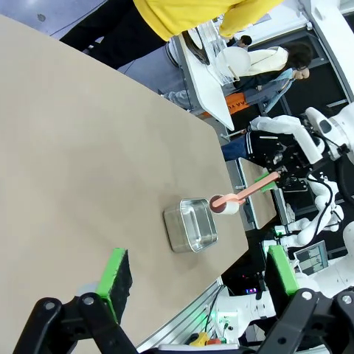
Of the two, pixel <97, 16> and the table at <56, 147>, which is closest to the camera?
The table at <56, 147>, by the look of it.

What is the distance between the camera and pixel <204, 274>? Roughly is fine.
Estimated at 70 centimeters.

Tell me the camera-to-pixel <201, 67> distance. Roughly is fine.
Roughly 144 centimeters from the viewpoint.

